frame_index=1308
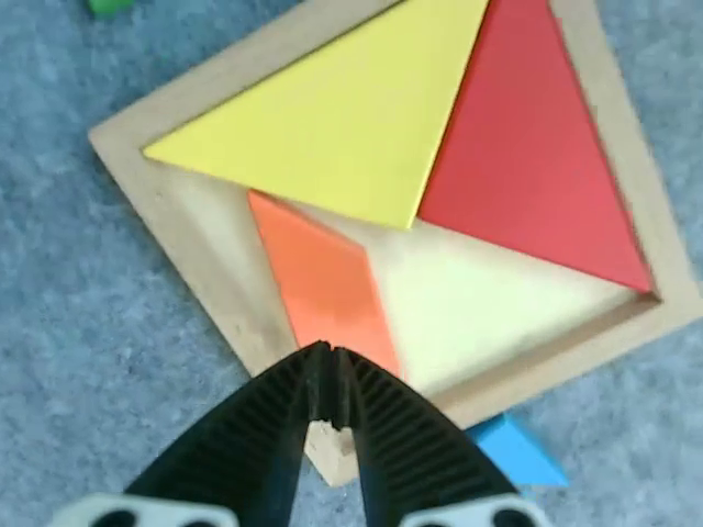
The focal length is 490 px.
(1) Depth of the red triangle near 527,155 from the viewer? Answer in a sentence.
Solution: The red triangle near 527,155 has a depth from the camera of 4.8 inches.
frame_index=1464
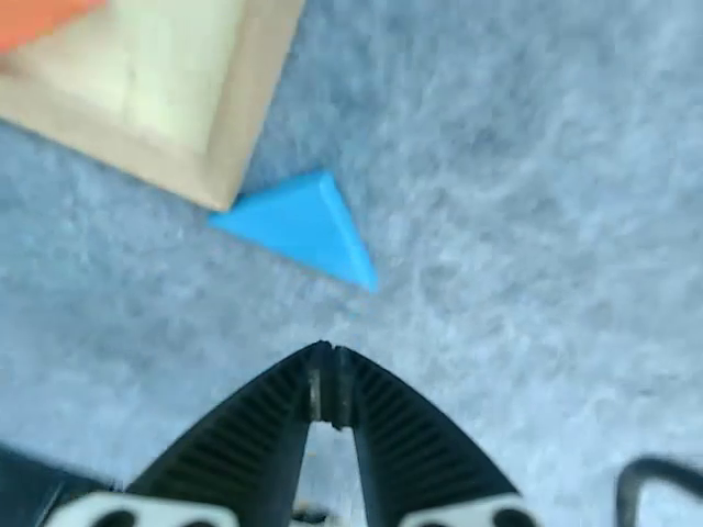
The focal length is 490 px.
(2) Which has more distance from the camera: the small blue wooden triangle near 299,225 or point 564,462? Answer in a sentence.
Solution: Depth comparison of point 564,462 and the small blue wooden triangle near 299,225: the farther is point 564,462.
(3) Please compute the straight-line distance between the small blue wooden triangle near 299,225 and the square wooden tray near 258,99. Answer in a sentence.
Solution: Going straight from the small blue wooden triangle near 299,225 to the square wooden tray near 258,99 covers 1.3 inches.
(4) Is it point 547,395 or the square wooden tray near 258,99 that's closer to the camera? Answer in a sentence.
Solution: Comparing point 547,395 and the square wooden tray near 258,99, the smaller distance from the camera belongs to the square wooden tray near 258,99.
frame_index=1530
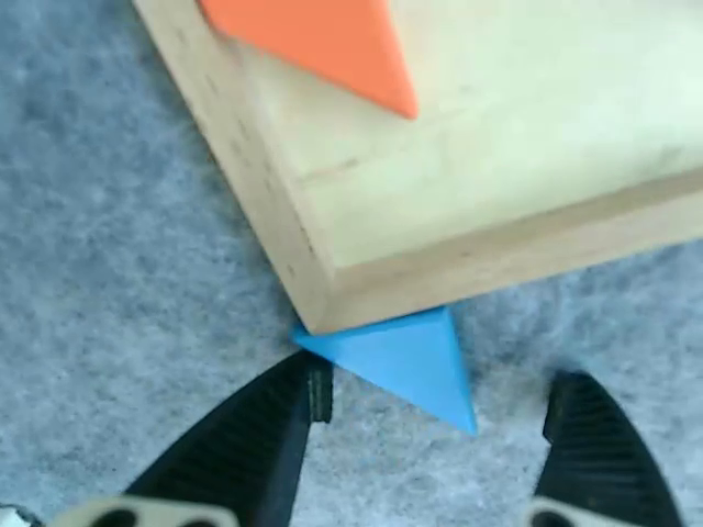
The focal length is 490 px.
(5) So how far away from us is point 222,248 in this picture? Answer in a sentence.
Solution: The depth at point 222,248 is 4.0 inches.
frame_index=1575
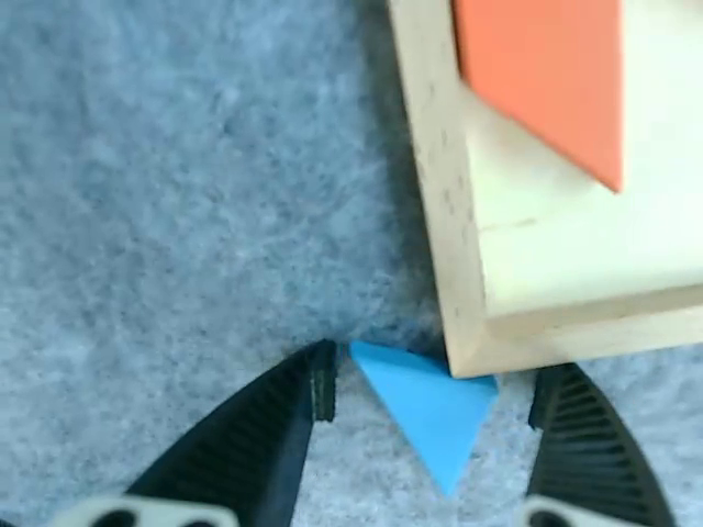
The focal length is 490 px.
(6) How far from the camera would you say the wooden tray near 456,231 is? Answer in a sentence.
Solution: From where the picture was taken, the wooden tray near 456,231 is about 3.6 inches away.
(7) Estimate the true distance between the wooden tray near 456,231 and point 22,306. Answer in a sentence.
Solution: Between the wooden tray near 456,231 and point 22,306, the distance is 3.8 inches.
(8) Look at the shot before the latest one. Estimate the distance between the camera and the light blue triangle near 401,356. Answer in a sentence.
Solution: The distance between the camera and the light blue triangle near 401,356 comes out to 4.1 inches.
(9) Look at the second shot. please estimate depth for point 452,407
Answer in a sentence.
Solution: Point 452,407 lies at roughly 6.8 inches from the camera.
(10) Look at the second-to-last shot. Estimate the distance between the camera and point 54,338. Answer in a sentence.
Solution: Point 54,338 lies at roughly 4.7 inches from the camera.
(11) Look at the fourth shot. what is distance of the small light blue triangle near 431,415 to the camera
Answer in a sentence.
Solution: The image puts the small light blue triangle near 431,415 at a depth of 4.4 inches.
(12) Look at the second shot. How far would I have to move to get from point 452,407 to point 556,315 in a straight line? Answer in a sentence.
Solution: Taking depth into account, point 452,407 and point 556,315 are 2.1 inches apart.
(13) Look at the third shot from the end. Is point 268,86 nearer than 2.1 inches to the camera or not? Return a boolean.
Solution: False
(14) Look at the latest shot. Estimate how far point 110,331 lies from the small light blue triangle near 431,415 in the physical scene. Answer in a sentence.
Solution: Measured point to point, the small light blue triangle near 431,415 and point 110,331 are 2.9 inches apart.
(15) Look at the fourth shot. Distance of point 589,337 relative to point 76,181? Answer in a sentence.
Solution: In the real scene, point 76,181 and point 589,337 are separated by 4.2 inches, point to point.
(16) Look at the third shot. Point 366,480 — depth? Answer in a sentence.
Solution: The range from the camera to point 366,480 is 5.2 inches.
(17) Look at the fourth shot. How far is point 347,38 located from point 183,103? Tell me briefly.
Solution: Straight-line distance, point 347,38 to point 183,103: 1.3 inches.
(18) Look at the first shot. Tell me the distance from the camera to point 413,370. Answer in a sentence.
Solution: The camera sees point 413,370 at a depth of 5.7 inches.
